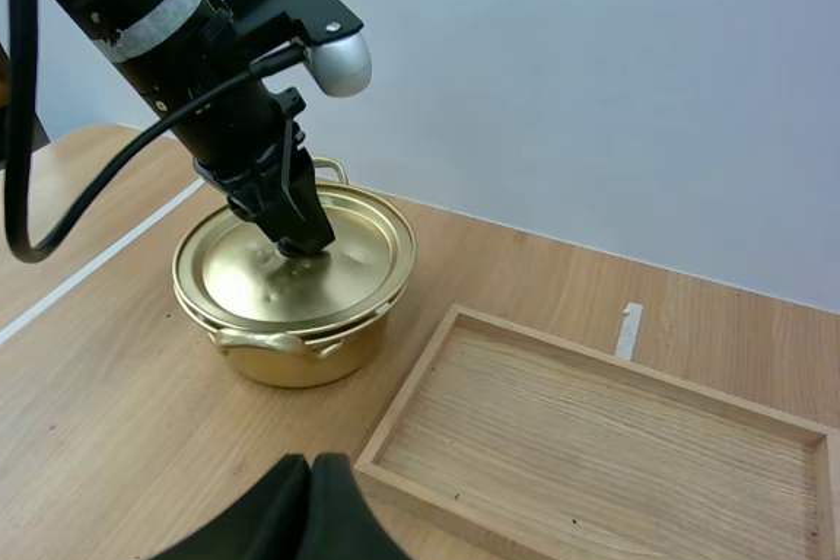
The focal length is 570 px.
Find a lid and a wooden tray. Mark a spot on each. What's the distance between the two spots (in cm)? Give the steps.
Lid: pixel (232, 276), depth ~ 38.4 cm
Wooden tray: pixel (673, 499), depth ~ 33.6 cm
Gap across the image ~ 30.8 cm
Depth gap = 38.4 - 33.6 = 4.8 cm
Distance = sqrt(gap across the image**2 + depth gap**2) = sqrt(30.8**2 + 4.8**2) = 31.2 cm
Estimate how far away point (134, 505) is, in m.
0.345
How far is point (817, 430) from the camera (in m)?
0.350
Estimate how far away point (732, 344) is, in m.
0.434
